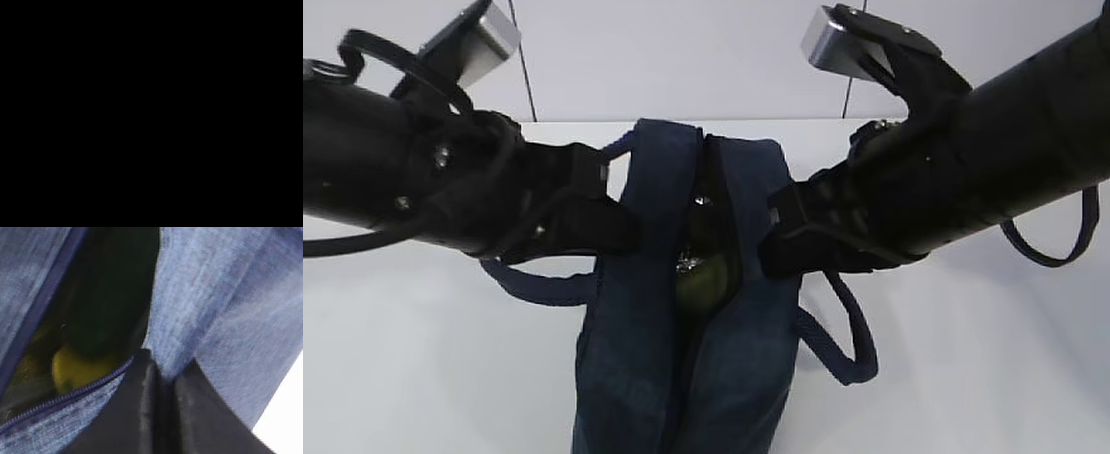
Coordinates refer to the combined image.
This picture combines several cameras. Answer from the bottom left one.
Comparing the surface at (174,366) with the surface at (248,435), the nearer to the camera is the surface at (248,435).
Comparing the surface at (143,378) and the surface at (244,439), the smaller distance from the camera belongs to the surface at (244,439).
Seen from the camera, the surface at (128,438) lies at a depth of 3 in.
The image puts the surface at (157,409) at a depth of 4 in.
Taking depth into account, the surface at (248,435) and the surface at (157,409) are 1 in apart.
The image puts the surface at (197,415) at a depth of 3 in.
